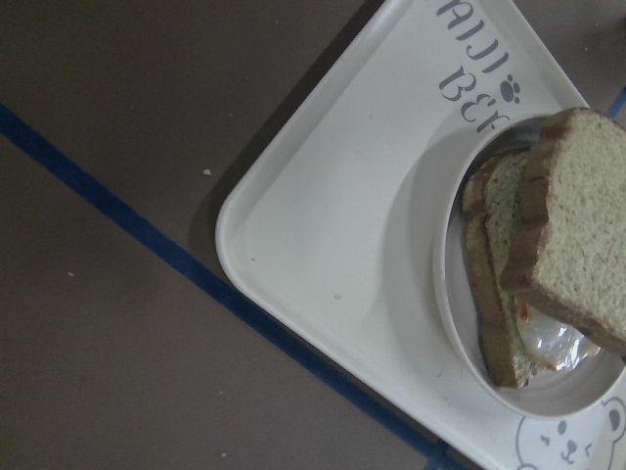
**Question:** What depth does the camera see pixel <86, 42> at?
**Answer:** That's 206 millimeters.

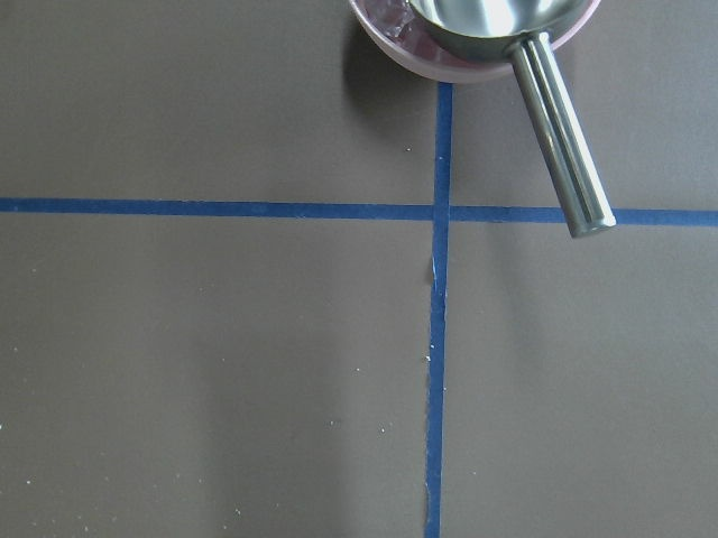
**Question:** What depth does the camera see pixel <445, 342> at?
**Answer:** That's 340 millimeters.

